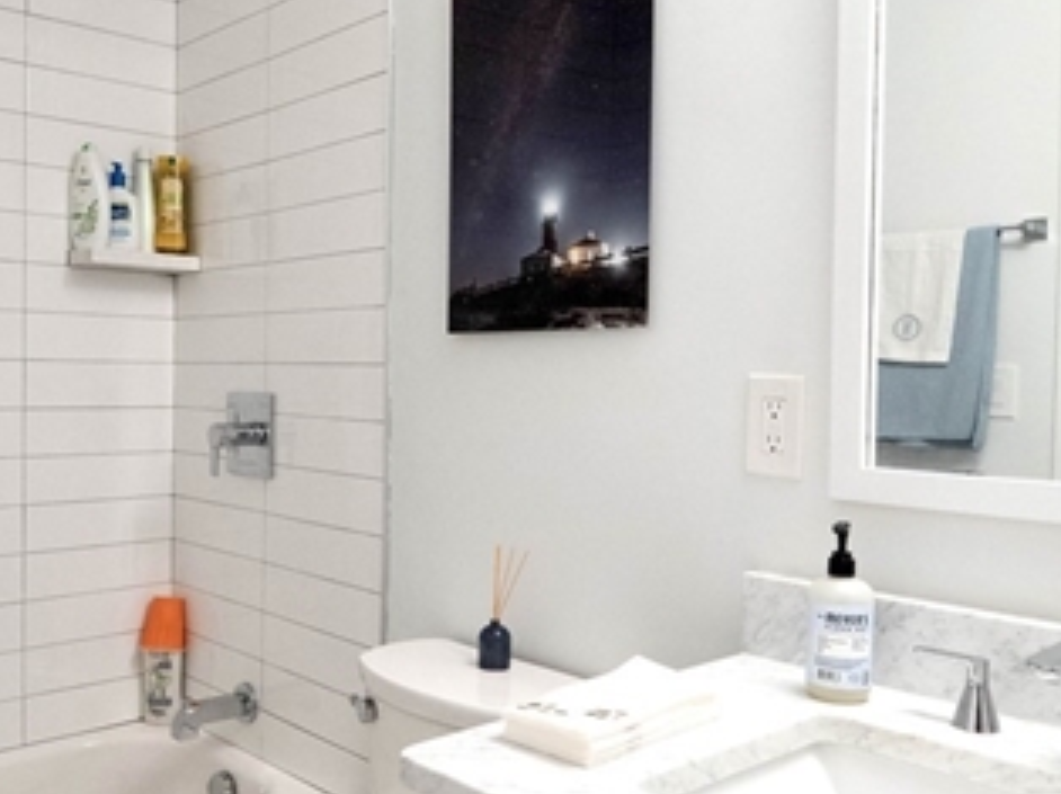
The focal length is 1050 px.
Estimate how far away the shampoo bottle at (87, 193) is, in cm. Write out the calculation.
Edge pixels: (87, 143), (86, 257)
Real size ~ 24.4 cm
Size in pixels = sqrt((87 - 86)**2 + (257 - 143)**2) = 114 px
Distance = focal length * real size / size in pixels = 1050 * 24.4 / 114 = 224.7 cm
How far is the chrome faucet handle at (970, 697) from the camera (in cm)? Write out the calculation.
Edge pixels: (942, 647), (989, 735)
Real size ~ 10.0 cm
Size in pixels = sqrt((989 - 942)**2 + (735 - 647)**2) = 100 px
Distance = focal length * real size / size in pixels = 1050 * 10.0 / 100 = 105.0 cm
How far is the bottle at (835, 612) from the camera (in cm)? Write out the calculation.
Edge pixels: (846, 519), (835, 704)
Real size ~ 20.0 cm
Size in pixels = sqrt((846 - 835)**2 + (704 - 519)**2) = 185 px
Distance = focal length * real size / size in pixels = 1050 * 20.0 / 185 = 113.5 cm
